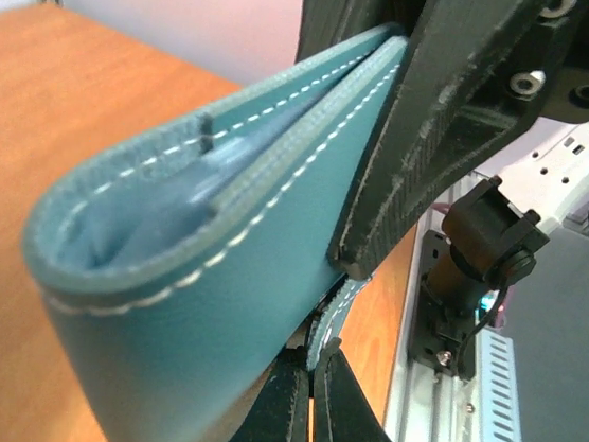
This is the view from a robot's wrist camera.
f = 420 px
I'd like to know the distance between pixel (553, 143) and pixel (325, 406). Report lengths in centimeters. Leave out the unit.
36.9
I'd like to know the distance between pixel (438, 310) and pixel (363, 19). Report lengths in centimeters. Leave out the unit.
41.8
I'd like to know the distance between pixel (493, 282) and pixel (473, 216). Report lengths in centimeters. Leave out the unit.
6.6
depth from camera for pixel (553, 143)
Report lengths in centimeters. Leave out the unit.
35.0
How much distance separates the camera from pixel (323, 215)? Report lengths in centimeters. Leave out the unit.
6.7
